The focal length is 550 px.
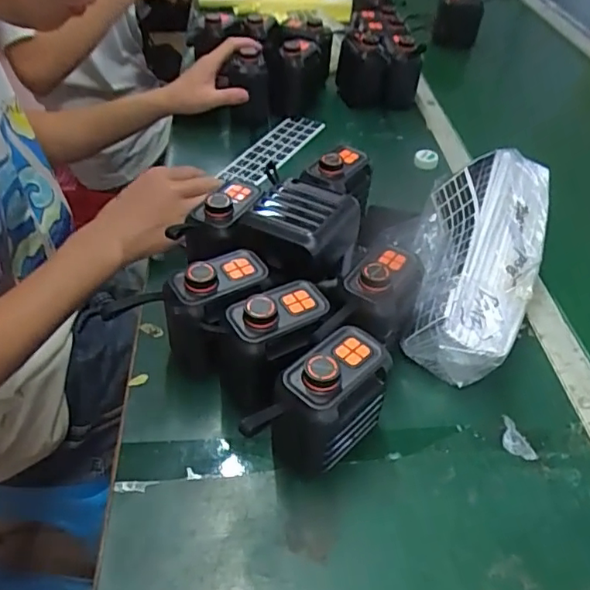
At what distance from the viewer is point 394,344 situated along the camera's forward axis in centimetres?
51.3

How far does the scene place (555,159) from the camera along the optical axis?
125.4cm

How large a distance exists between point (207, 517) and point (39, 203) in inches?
17.54

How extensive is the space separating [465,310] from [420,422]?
0.108m

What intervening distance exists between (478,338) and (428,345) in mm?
43

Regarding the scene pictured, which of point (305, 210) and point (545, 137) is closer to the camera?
point (305, 210)

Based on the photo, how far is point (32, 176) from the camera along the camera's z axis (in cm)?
65.0

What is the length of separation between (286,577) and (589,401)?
0.313 metres

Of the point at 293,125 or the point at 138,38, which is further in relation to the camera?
the point at 138,38

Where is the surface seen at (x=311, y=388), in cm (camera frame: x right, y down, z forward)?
(1.1, 6.4, 37.9)

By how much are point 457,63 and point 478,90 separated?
83 millimetres

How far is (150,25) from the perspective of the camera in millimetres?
1529

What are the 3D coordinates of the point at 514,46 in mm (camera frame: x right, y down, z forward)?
(446, -506, 1118)

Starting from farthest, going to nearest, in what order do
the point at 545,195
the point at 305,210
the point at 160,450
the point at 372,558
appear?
the point at 545,195
the point at 305,210
the point at 160,450
the point at 372,558

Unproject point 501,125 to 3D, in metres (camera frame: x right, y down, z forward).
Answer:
(0.452, -0.372, 1.205)

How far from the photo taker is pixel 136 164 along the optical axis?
1.103m

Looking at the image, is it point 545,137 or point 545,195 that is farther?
point 545,137

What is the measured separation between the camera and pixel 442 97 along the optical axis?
1135 millimetres

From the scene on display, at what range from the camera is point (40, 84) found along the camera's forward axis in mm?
950

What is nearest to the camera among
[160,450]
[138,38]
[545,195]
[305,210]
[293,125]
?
[160,450]

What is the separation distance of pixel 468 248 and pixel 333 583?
0.336 metres

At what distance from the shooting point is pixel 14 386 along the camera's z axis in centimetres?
61.4

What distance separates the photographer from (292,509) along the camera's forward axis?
1.350 ft
